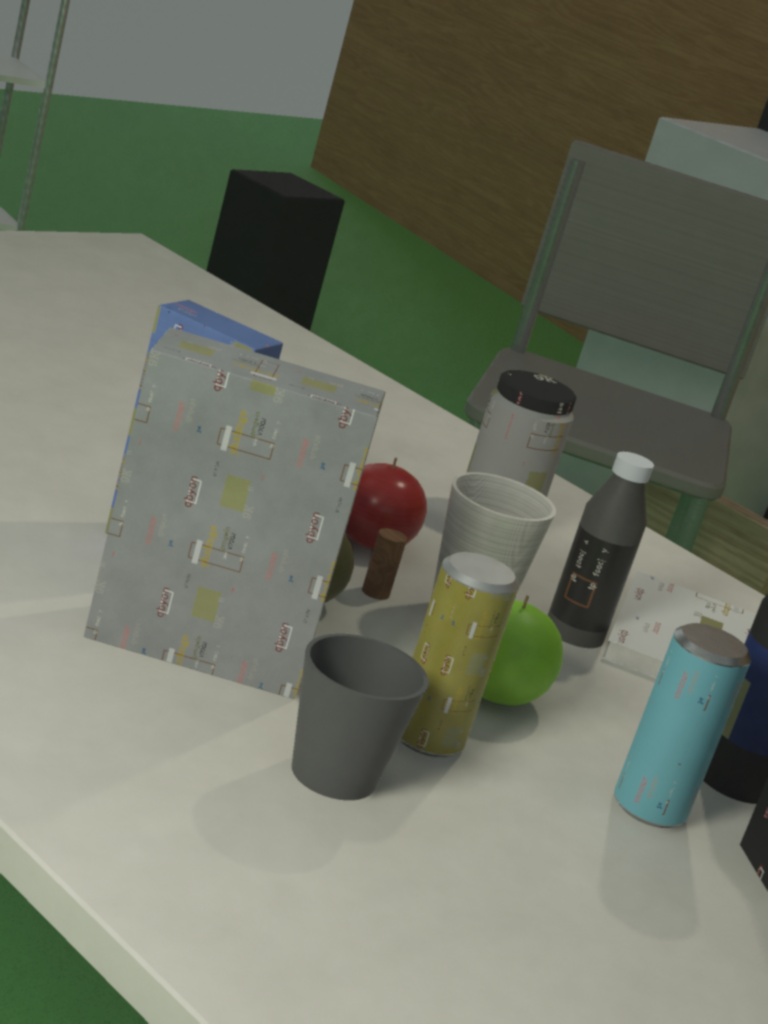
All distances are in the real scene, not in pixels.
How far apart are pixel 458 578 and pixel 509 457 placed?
427 mm

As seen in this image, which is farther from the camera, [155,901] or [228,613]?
[228,613]

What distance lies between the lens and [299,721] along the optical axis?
1087 millimetres

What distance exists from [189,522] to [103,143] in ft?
16.104

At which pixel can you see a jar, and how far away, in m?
(524, 429), 1.524 m

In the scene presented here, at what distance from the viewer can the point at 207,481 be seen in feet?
3.735

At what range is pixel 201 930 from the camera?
0.932 meters

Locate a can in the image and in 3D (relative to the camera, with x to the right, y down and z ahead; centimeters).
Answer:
(681,724), at (19.5, 13.9, 113.3)

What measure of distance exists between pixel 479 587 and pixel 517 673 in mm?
131

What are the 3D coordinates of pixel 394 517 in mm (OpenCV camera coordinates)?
(9, 5, 1425)

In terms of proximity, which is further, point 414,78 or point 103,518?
point 414,78

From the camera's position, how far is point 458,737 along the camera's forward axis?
1167mm

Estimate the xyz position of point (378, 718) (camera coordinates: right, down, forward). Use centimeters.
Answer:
(-0.3, 12.6, 105.7)

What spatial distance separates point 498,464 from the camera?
60.67 inches

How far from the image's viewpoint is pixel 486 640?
1136mm

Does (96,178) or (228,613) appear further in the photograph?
(96,178)

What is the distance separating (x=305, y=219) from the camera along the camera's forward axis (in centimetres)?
410.6

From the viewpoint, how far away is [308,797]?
1.082 metres
